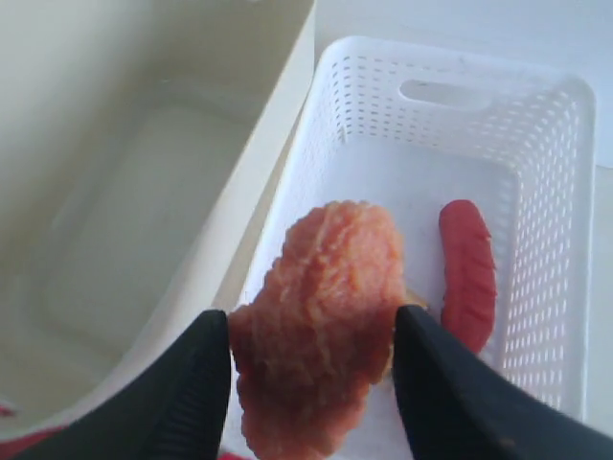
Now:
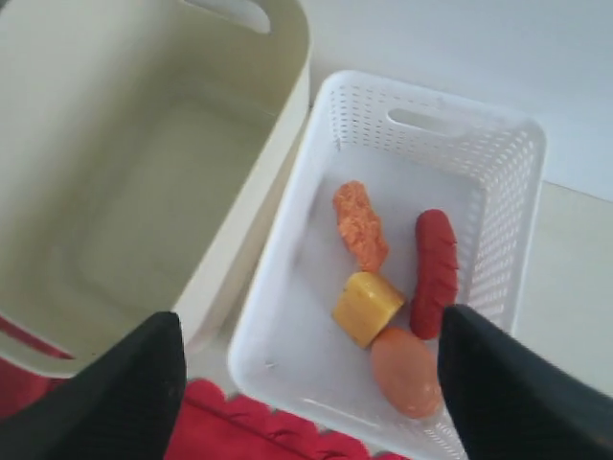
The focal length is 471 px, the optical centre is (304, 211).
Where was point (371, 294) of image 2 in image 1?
hidden
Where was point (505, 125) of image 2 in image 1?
[540, 87]
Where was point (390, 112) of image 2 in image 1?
[402, 86]
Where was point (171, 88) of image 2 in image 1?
[150, 85]
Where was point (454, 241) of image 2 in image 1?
[487, 235]
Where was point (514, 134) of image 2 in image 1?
[552, 97]
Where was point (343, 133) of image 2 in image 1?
[347, 121]
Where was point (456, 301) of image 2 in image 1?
[496, 307]
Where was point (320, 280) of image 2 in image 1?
hidden
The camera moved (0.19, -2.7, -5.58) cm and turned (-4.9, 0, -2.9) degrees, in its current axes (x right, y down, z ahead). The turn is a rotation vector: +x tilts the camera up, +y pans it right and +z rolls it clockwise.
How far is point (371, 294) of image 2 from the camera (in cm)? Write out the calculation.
In image 1: hidden, so can't triangulate
Estimated depth ≈ 30.8 cm
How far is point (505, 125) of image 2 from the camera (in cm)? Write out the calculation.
In image 1: (540, 87)
Lens distortion: small
With the camera's turn undone = (540, 87) rotated by (4.9, 0, 2.9) degrees = (553, 55)
Parallax in y = 55 - 125 = -70 px
Pixels from centre = 55 - 211 = -156 px
Depth = (focal length · move down - pixels from centre · move ahead) / parallax = (471 · (-2.7) - (-156) · (-5.58)) / (-70) = (-1271.7 - 870.48) / (-70) = -2142.18 / (-70) = 30.6 cm
